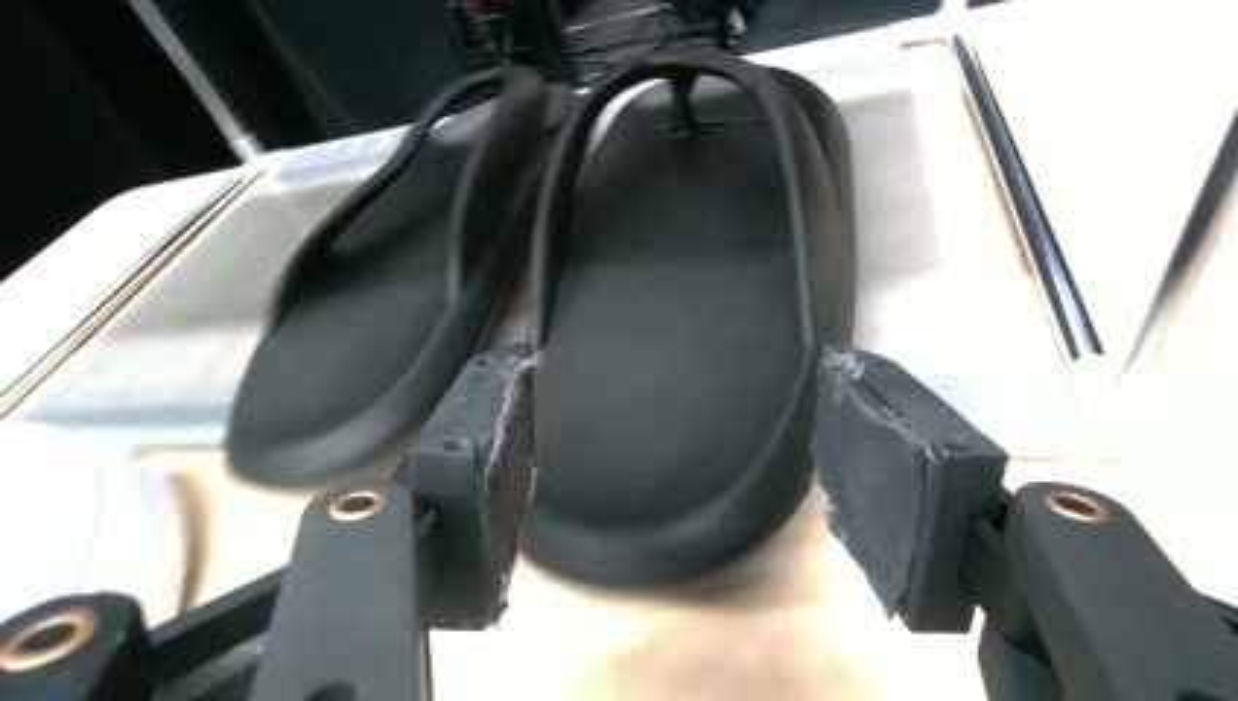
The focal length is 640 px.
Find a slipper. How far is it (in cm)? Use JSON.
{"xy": [693, 232], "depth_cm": 21.4}
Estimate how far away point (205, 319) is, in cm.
32.8
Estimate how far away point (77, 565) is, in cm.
17.9
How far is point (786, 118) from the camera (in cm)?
19.5
